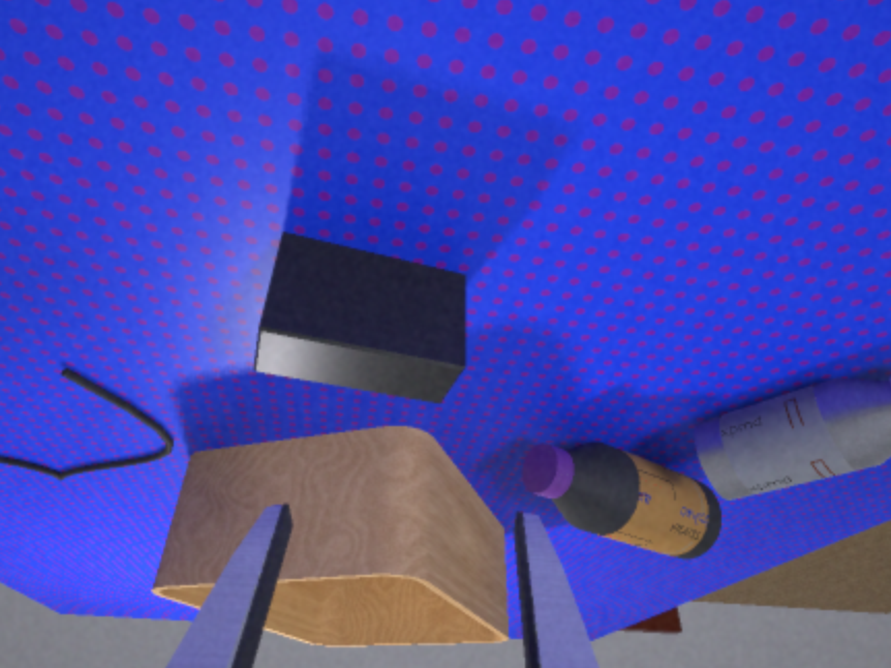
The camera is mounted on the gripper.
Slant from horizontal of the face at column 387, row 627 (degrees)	90°
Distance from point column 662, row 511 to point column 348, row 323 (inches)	9.8 inches
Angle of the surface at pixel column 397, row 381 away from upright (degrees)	90°
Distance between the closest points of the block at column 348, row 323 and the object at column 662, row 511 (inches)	4.7 inches
